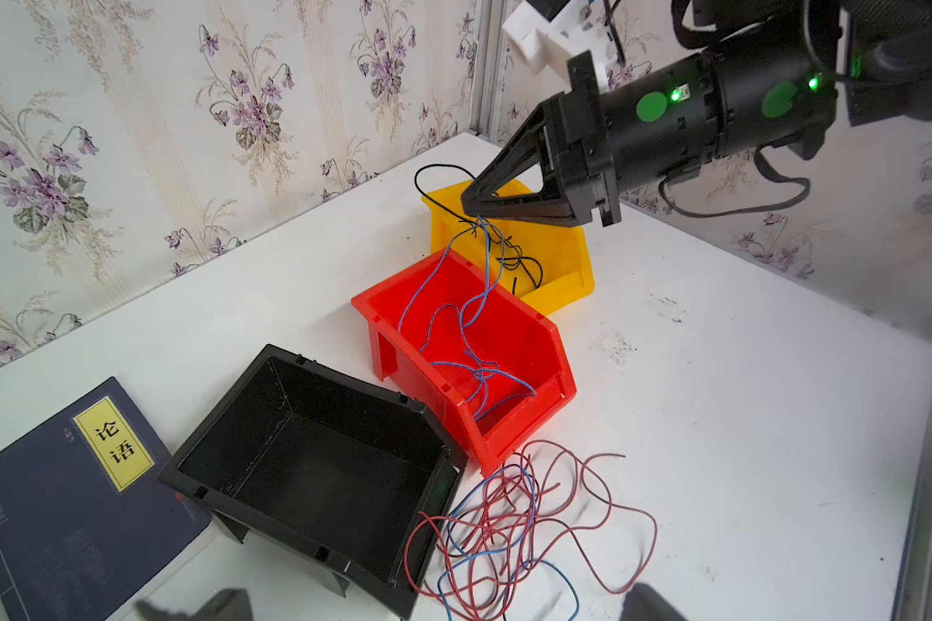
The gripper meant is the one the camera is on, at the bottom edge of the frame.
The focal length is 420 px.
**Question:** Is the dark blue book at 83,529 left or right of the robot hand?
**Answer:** Left, judging by the image.

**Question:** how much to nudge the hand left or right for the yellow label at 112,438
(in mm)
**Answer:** I'd say 277 mm to the left.

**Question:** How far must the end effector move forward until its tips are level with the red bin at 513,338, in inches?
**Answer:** Around 12.3 in forward.

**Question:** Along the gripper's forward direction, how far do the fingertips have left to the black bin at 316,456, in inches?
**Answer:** That'd be 9.2 in.

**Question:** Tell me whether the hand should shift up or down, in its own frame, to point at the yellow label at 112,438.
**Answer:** For pointing at the yellow label at 112,438, the required vertical shift in the gripper frame is down.

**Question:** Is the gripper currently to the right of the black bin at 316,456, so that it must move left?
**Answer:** Yes

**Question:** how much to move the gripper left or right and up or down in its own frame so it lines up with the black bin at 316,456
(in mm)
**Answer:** The alignment correction needed for the black bin at 316,456 in the tool frame is 104 mm to the left and 143 mm down.

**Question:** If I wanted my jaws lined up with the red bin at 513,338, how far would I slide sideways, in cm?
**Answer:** About 7.4 cm to the right.

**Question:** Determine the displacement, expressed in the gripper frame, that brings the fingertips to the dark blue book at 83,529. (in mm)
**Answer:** The gripper should go 266 mm to the left, 158 mm down and 169 mm forward.

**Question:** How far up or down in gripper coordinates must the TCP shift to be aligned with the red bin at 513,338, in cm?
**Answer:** The up/down offset of the red bin at 513,338 from the tool axis, in the gripper's own frame, is 7.3 cm down.

